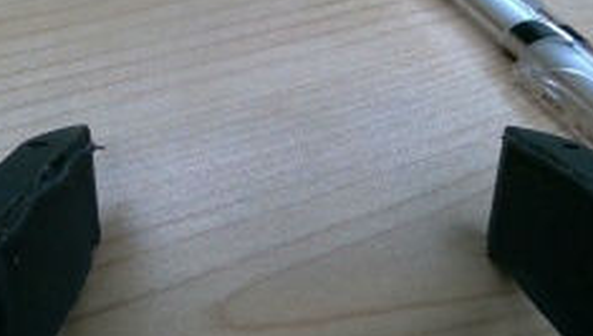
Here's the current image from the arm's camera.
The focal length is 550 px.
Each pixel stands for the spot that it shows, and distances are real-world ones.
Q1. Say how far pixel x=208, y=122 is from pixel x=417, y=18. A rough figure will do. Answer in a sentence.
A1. A straight line from pixel x=208, y=122 to pixel x=417, y=18 would be 57 millimetres long.

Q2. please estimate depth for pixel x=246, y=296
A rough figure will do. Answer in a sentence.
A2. The camera is separated from pixel x=246, y=296 by 101 millimetres.

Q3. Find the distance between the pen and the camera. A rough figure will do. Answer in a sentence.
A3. Along the camera's viewing axis, the pen is 124 millimetres out.

